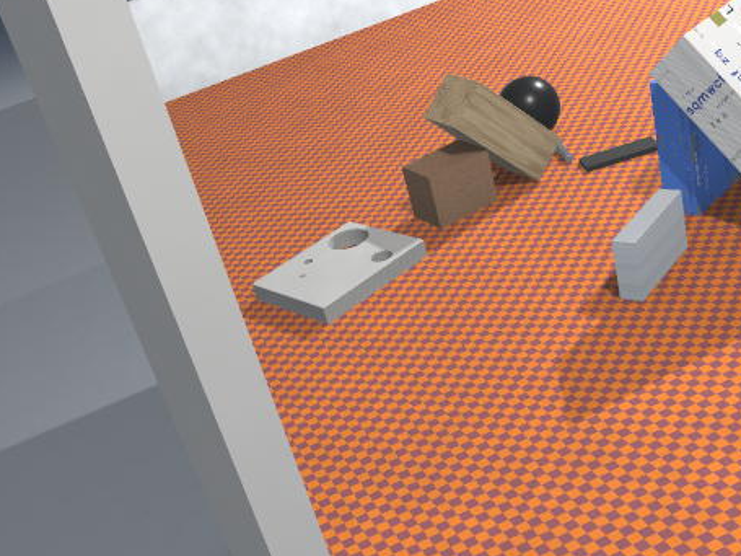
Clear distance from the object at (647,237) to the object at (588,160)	18.1 centimetres
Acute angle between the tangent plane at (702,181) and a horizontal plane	89°
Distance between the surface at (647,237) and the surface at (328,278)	29.0 centimetres
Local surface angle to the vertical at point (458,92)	49°
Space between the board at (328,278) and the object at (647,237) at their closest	20.9 centimetres
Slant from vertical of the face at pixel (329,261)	90°
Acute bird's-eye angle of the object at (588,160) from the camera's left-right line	9°
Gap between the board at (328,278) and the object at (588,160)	19.1 centimetres
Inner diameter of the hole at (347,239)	4.0 centimetres
